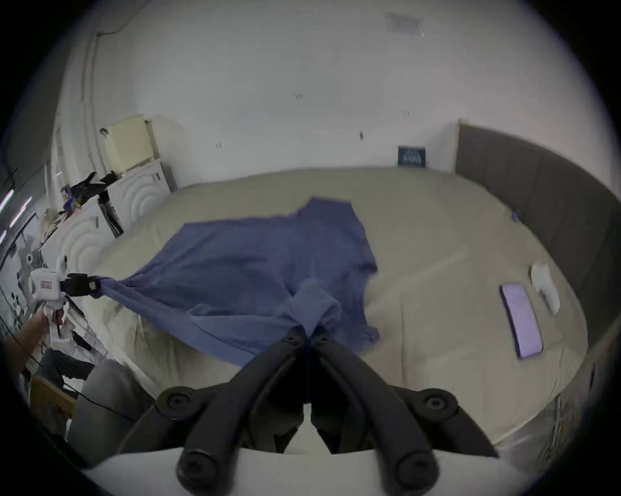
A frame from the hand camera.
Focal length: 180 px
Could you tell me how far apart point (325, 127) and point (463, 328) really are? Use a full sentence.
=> The distance separating point (325, 127) and point (463, 328) is roughly 110.5 centimetres.
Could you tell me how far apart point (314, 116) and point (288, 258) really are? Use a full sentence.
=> The distance separating point (314, 116) and point (288, 258) is roughly 94.9 centimetres.
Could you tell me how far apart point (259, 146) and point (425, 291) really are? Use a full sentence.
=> The distance separating point (259, 146) and point (425, 291) is roughly 119.6 centimetres.
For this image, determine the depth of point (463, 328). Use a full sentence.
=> The estimated depth of point (463, 328) from the camera is 20.4 centimetres.
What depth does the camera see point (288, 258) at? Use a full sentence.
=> The picture puts point (288, 258) at a depth of 35.5 centimetres.
